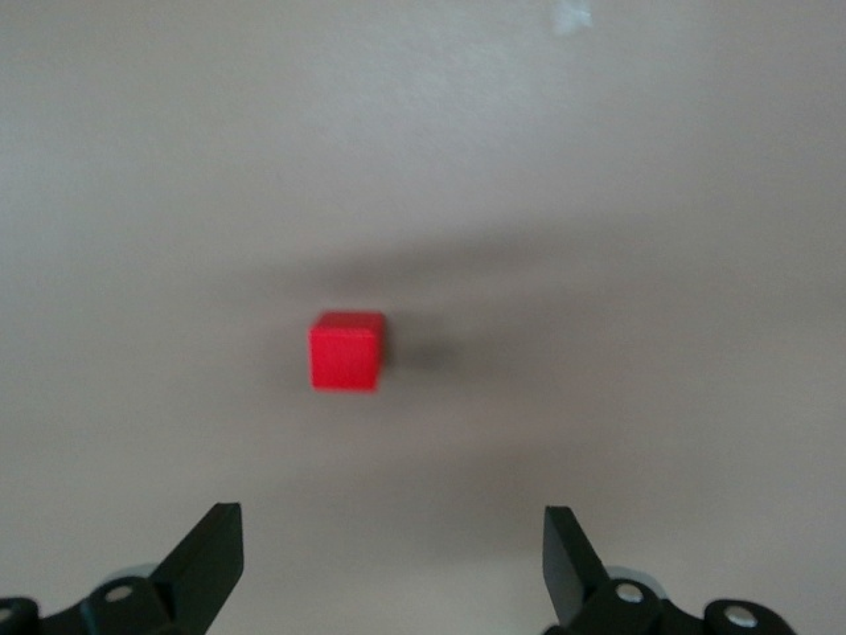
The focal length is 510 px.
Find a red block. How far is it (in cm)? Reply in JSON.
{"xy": [345, 338], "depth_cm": 36.0}
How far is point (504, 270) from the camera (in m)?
0.396
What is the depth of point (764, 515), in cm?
45.4
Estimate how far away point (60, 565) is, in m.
0.490
